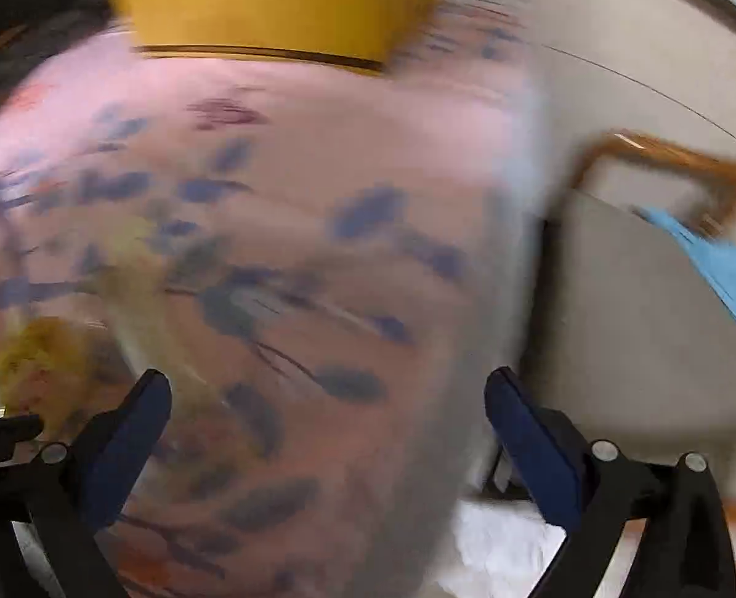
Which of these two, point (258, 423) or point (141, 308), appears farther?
point (141, 308)

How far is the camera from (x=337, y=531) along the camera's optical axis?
142mm

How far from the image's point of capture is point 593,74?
47.6cm

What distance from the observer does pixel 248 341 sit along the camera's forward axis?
184mm

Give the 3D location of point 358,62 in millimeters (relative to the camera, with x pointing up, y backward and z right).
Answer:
(198, -275, -4)

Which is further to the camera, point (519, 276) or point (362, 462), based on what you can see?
point (519, 276)

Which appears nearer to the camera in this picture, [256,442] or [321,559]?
[321,559]

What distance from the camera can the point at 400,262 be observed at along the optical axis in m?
0.203

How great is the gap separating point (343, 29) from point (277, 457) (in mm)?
296

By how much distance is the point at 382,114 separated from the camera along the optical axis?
263mm

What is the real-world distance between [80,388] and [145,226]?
117 mm

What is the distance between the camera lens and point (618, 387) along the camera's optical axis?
0.403 metres

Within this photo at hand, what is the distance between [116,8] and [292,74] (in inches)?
20.70

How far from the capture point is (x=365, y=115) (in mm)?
263

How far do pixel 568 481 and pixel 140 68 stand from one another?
0.523 meters

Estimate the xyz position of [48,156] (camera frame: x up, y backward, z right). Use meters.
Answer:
(0.143, -0.270, -0.332)

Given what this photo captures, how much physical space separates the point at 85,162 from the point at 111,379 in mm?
222

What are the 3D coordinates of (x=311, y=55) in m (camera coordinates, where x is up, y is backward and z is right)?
(0.211, -0.278, -0.045)

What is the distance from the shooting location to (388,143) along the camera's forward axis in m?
0.247

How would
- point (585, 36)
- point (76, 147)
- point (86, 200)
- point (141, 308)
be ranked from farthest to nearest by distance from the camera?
1. point (585, 36)
2. point (76, 147)
3. point (86, 200)
4. point (141, 308)

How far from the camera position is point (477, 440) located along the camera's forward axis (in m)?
0.161

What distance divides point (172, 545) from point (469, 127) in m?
0.318

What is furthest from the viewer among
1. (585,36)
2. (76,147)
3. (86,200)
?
(585,36)
